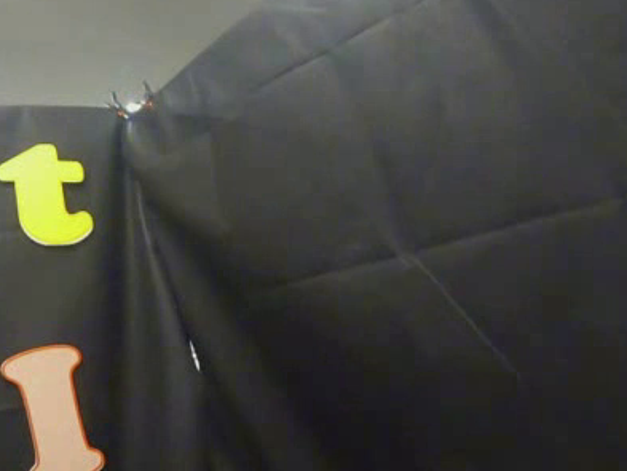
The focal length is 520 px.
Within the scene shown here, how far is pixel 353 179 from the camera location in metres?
0.776

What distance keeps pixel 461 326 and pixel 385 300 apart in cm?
12.5

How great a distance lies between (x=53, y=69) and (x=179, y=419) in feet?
3.323

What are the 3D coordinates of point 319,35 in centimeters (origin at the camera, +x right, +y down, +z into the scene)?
(5.6, -38.2, 83.7)

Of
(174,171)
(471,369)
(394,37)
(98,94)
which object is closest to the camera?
(471,369)

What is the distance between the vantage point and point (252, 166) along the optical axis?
0.907 metres

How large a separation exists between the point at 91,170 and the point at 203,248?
0.366 m

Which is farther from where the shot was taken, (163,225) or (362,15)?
(163,225)

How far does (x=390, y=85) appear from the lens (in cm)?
74.4

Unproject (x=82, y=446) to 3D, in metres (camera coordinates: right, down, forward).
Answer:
(-0.415, 0.455, 0.812)

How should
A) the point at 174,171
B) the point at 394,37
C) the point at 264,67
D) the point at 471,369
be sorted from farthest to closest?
the point at 174,171, the point at 264,67, the point at 394,37, the point at 471,369

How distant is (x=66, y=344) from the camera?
87.3 cm

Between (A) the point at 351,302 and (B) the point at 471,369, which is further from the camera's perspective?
(A) the point at 351,302

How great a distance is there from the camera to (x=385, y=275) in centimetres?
72.5

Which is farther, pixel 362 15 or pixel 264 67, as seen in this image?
pixel 264 67

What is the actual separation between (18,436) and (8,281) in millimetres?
344

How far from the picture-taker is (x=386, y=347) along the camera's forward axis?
2.332 feet

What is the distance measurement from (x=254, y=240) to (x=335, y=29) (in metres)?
0.444

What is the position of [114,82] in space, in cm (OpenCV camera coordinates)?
(-48.0, -48.3, 126.1)

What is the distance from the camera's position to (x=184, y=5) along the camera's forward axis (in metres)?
1.510

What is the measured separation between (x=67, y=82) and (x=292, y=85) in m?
0.655

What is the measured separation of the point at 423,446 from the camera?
0.661 metres

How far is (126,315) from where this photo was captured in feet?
3.298
